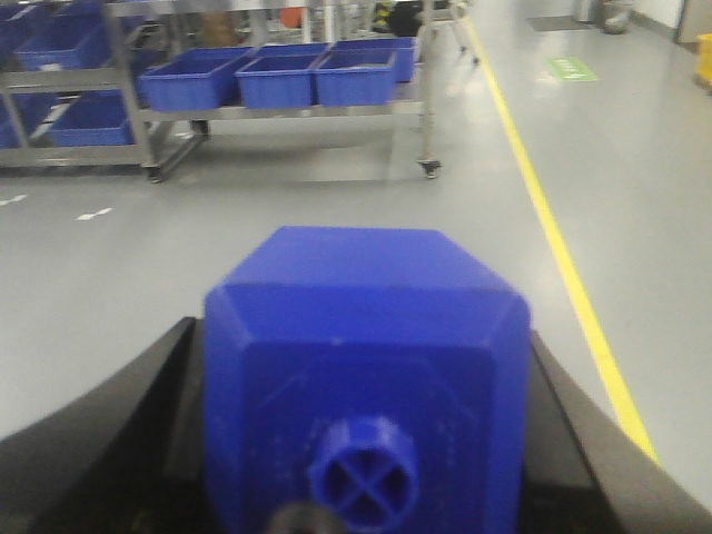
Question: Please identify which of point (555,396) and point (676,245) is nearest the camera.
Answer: point (555,396)

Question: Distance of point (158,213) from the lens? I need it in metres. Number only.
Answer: 2.45

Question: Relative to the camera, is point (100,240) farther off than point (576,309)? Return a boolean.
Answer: True

